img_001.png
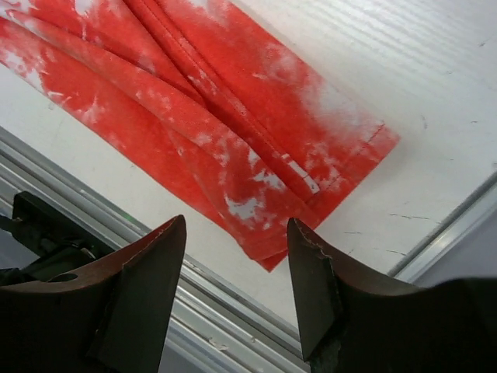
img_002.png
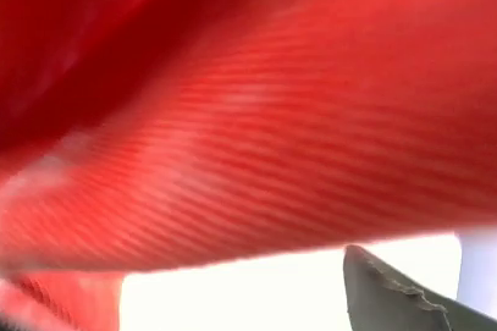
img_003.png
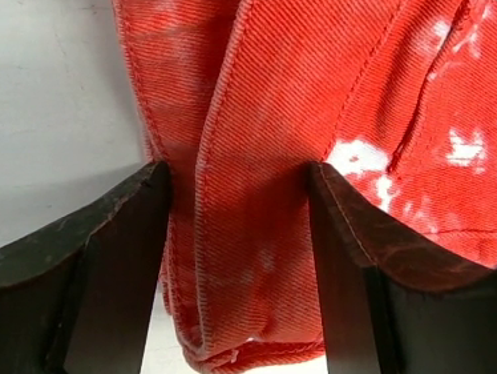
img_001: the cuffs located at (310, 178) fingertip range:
8.3 cm.
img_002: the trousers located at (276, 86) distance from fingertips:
8.6 cm.
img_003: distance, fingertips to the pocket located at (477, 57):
7.7 cm.
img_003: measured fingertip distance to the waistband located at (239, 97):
3.2 cm.
